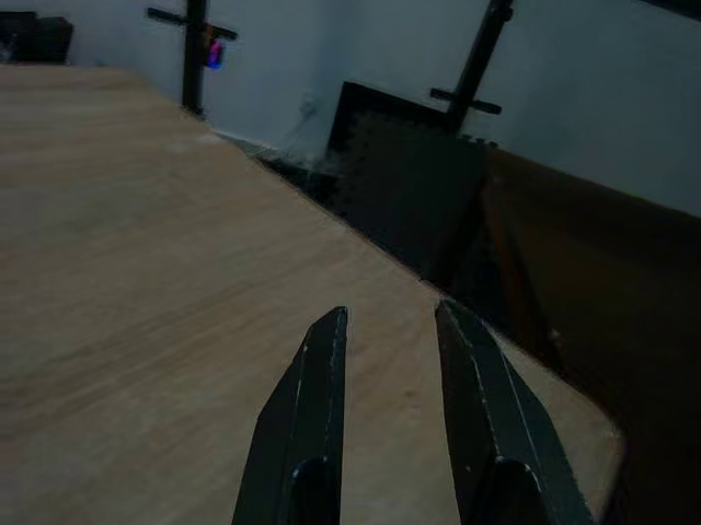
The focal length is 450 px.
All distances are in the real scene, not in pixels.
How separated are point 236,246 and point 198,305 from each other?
7.5 centimetres

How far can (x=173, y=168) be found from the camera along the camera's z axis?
1.380ft

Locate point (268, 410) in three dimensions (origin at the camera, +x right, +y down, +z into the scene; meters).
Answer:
(-0.016, 0.025, 0.079)

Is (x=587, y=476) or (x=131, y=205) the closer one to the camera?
(x=587, y=476)

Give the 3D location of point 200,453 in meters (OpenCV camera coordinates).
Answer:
(-0.073, 0.086, 0.208)

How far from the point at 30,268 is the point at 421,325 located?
10.04 inches

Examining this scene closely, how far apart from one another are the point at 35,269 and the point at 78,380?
0.09 m

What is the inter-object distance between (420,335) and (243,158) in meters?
0.28

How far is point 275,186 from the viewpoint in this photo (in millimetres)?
447

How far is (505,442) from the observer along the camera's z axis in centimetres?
6.8

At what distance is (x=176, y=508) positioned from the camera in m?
0.19

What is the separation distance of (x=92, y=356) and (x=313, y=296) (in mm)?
141

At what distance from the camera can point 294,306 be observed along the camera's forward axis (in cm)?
30.9

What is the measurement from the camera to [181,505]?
188 mm

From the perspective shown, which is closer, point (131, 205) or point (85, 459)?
point (85, 459)

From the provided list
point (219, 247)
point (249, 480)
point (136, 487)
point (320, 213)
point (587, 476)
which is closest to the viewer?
point (249, 480)

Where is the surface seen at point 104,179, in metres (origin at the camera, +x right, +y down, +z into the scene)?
(-0.211, -0.072, 0.373)

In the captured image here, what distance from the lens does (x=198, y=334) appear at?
0.872 ft

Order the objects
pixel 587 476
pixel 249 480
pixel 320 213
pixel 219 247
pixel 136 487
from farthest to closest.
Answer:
pixel 320 213 > pixel 219 247 > pixel 587 476 > pixel 136 487 > pixel 249 480

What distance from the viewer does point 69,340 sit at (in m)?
0.24

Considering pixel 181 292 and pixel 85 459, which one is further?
pixel 181 292

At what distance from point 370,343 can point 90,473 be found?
0.17 m

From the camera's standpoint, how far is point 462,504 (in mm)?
74
